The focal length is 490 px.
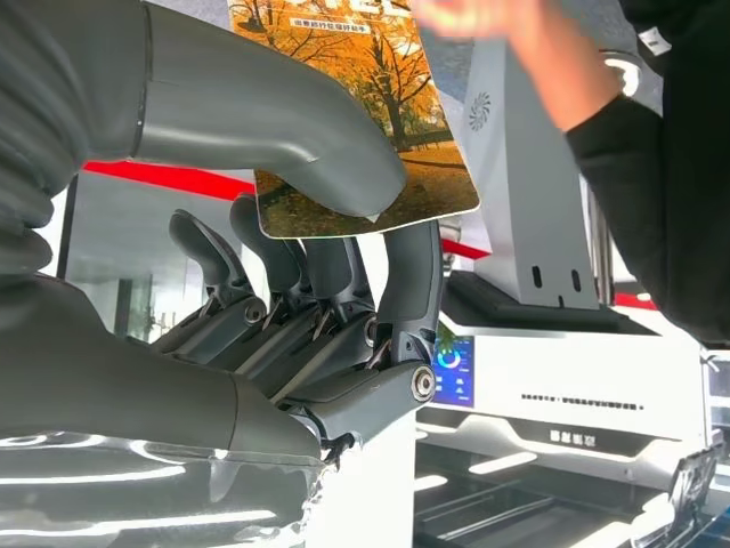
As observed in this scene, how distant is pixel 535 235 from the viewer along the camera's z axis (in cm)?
99.4

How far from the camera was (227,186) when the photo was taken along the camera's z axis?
30.68 inches

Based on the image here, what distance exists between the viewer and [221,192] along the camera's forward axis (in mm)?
779

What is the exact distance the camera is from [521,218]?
998 mm

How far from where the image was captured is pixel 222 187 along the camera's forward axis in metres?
0.775

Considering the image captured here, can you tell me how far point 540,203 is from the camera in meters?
1.016
